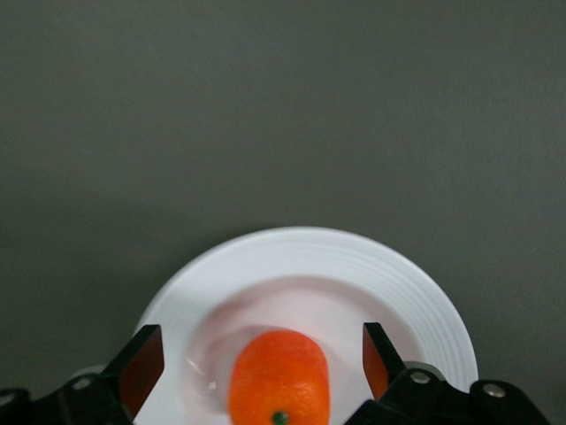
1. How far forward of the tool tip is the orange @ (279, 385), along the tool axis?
1.5 centimeters ahead.
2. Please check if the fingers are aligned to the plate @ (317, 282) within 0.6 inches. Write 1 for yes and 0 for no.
0
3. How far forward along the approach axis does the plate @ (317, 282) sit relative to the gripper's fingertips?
5.3 centimeters.
